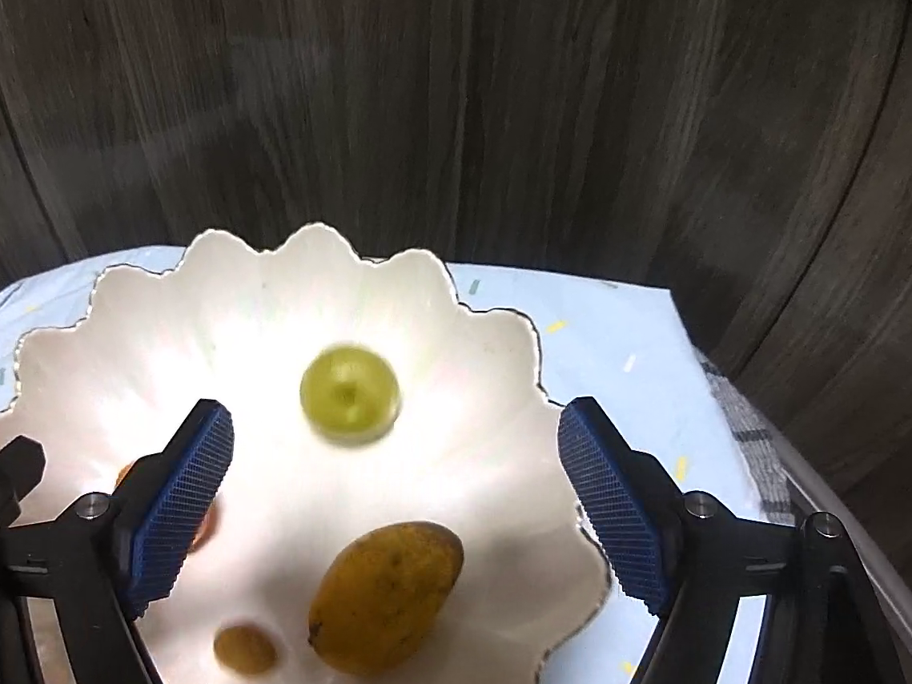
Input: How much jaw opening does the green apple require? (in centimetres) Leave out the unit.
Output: 4.8
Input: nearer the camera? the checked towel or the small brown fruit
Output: small brown fruit
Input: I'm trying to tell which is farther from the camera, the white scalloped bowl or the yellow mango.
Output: white scalloped bowl
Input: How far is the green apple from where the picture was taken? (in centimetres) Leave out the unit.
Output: 23.0
